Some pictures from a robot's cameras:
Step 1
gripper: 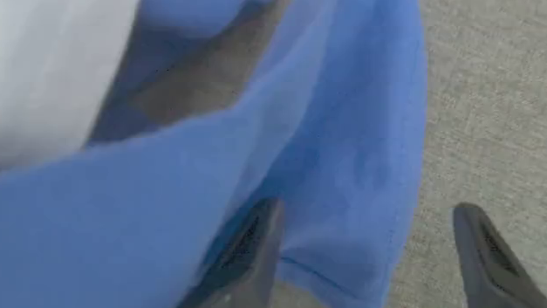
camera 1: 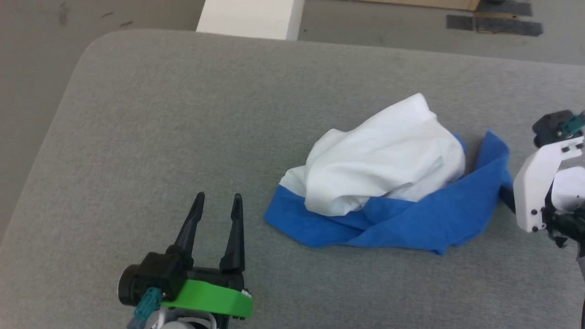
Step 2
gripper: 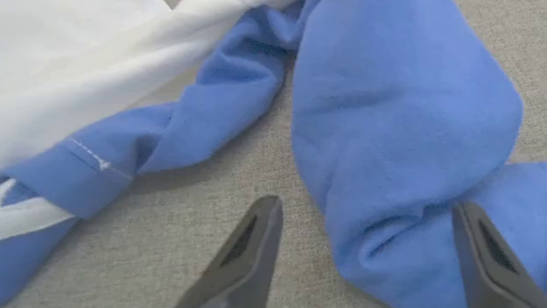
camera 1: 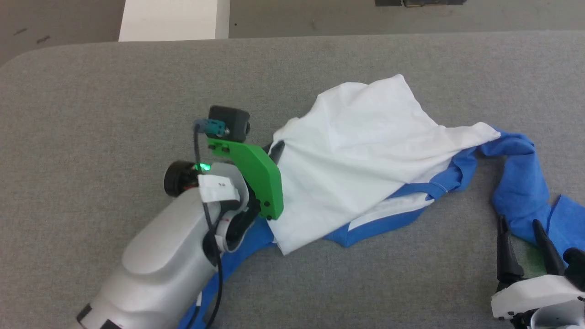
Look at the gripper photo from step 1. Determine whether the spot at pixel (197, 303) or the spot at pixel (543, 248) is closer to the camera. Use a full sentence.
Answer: Of the spot at pixel (197, 303) and the spot at pixel (543, 248), the lower depth value goes to the spot at pixel (197, 303).
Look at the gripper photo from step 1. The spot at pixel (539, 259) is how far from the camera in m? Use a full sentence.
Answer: The spot at pixel (539, 259) is at a depth of 0.107 m.
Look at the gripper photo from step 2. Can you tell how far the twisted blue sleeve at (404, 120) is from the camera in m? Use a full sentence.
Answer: The twisted blue sleeve at (404, 120) lies at roughly 0.099 m from the camera.
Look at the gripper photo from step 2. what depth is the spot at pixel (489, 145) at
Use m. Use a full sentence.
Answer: From the look of it, the spot at pixel (489, 145) is 0.102 m from the camera.
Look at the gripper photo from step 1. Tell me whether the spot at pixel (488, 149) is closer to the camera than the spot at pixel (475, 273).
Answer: No
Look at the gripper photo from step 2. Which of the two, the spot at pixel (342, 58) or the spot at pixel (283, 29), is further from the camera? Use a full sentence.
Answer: Comparing the spot at pixel (283, 29) and the spot at pixel (342, 58), the more distant object is the spot at pixel (283, 29).
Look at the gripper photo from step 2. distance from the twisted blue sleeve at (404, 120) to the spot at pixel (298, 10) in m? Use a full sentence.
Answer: The estimated distance from the spot at pixel (298, 10) to the twisted blue sleeve at (404, 120) is 0.082 m.
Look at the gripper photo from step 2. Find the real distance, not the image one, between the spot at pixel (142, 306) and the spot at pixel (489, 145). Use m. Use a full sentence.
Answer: The direct distance between the spot at pixel (142, 306) and the spot at pixel (489, 145) works out to 0.112 m.
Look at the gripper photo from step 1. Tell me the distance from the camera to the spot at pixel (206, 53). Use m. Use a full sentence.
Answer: The estimated depth of the spot at pixel (206, 53) from the camera is 0.131 m.
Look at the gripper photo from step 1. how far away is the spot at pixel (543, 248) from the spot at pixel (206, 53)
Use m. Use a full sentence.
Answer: A straight line from the spot at pixel (206, 53) to the spot at pixel (543, 248) would be 0.111 m long.
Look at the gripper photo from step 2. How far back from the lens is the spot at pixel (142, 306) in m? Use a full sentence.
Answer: The image puts the spot at pixel (142, 306) at a depth of 0.137 m.
